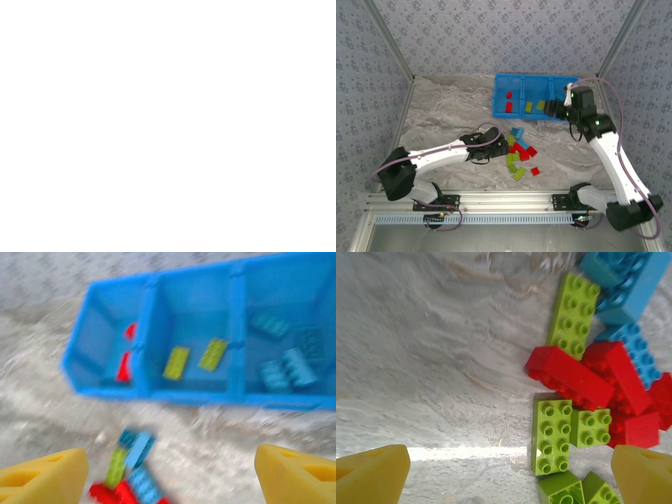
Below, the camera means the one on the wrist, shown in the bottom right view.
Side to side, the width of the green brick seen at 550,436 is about 0.033 m.
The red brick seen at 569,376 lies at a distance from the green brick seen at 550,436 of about 0.052 m.
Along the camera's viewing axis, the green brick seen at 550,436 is 0.165 m out.
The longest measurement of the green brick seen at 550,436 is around 0.061 m.
